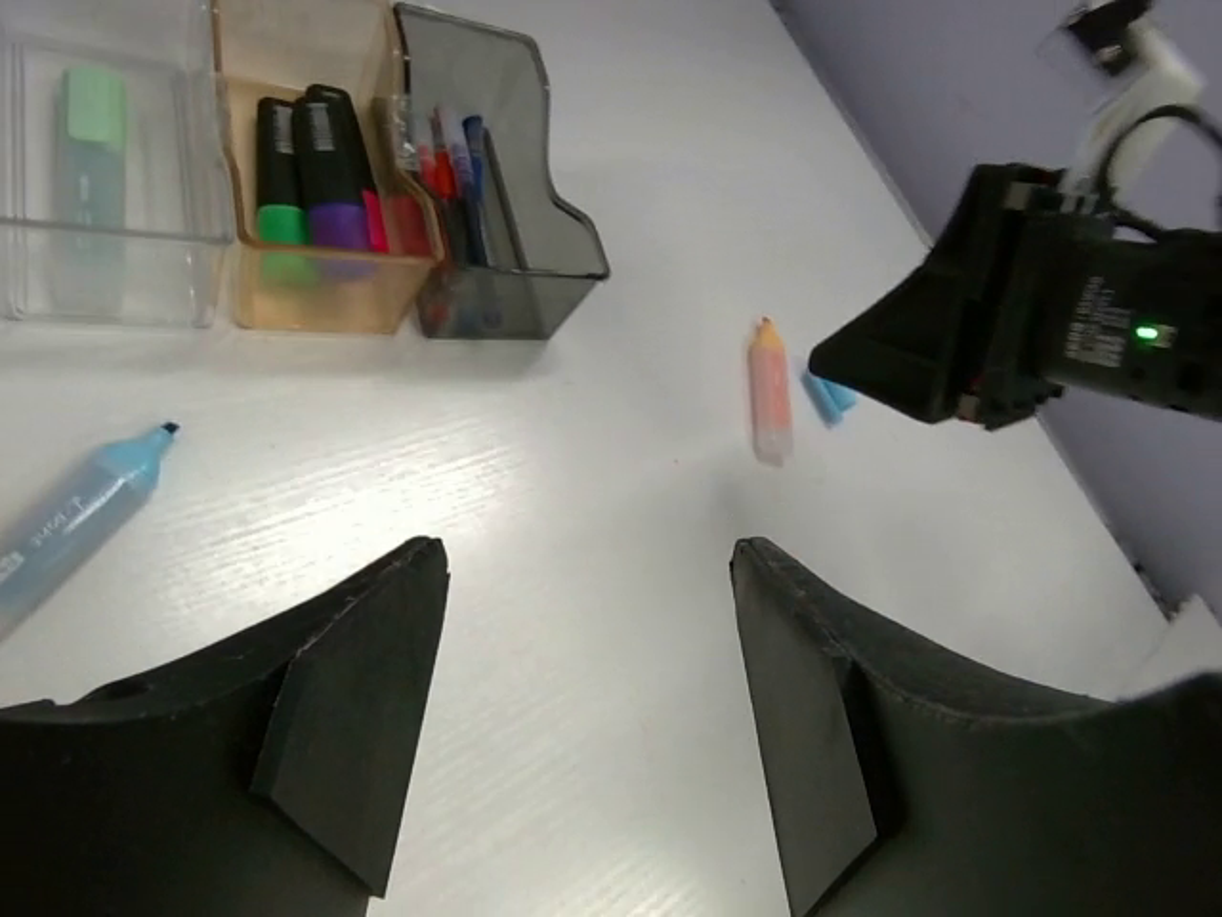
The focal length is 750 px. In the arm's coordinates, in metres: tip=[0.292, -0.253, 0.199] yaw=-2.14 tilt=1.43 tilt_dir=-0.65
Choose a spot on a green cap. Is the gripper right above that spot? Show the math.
Green cap: pixel (96, 94)
Where the gripper would land: (382, 721)
Error right in the image ≈ -0.171 m
Error up in the image ≈ 0.258 m
Image right, in the arm's axes = (cos(yaw), sin(yaw)) = (cos(-2.14), sin(-2.14)) = (-0.539, -0.842)
Image up, in the arm's axes = (-sin(yaw), cos(yaw)) = (0.842, -0.539)
Move = error right × image right + error up × image up = -0.171 × (-0.539, -0.842) + 0.258 × (0.842, -0.539) = (0.309, 0.005) m
Goal = tip + move = (0.292, -0.253) + (0.309, 0.005) = (0.601, -0.248) m
Length of the move = √(0.309² + 0.005²) = 0.309 m
Lined up (within 0.02 m)? 0.309 ≥ 0.02, so no
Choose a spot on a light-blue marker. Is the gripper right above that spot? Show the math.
Light-blue marker: pixel (58, 535)
Where the gripper would land: (382, 721)
Error right in the image ≈ -0.121 m
Error up in the image ≈ 0.048 m
Image right, in the arm's axes = (cos(yaw), sin(yaw)) = (cos(-2.14), sin(-2.14)) = (-0.539, -0.842)
Image up, in the arm's axes = (-sin(yaw), cos(yaw)) = (0.842, -0.539)
Move = error right × image right + error up × image up = -0.121 × (-0.539, -0.842) + 0.048 × (0.842, -0.539) = (0.106, 0.076) m
Goal = tip + move = (0.292, -0.253) + (0.106, 0.076) = (0.398, -0.177) m
Length of the move = √(0.106² + 0.076²) = 0.130 m
Lined up (within 0.02 m)? 0.130 ≥ 0.02, so no
